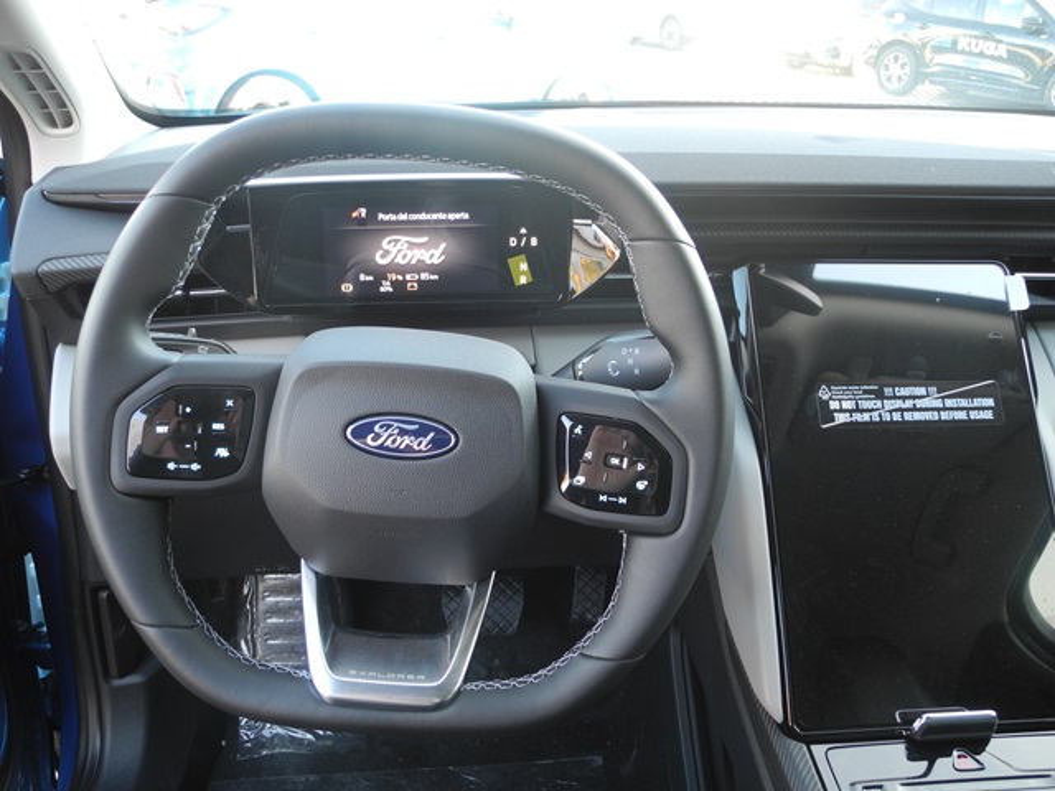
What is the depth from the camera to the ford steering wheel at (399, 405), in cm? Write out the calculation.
Edges: (70, 418), (733, 418)
Actual span across the view ≈ 37.9 cm
Span in pixels = 733 - 70 = 663 px
Focal length ≈ 850 px
Distance from the camera = focal length · actual span / span in pixels = 850 · 37.9 / 663 = 48.6 cm
